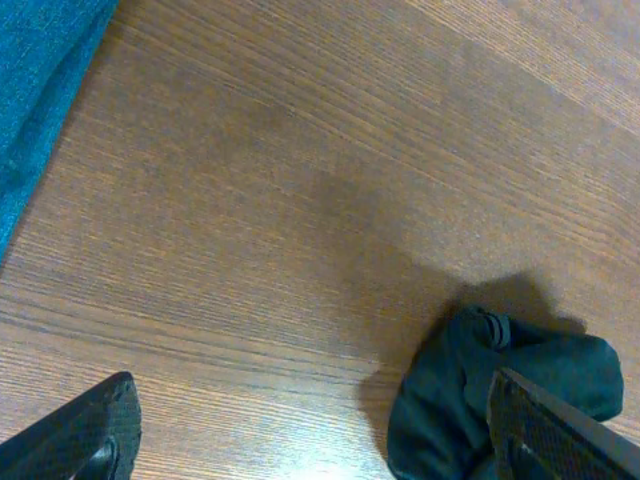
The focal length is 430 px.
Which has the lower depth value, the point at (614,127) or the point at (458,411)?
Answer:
the point at (458,411)
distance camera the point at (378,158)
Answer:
about 29.3 cm
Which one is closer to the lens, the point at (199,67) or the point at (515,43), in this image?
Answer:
the point at (199,67)
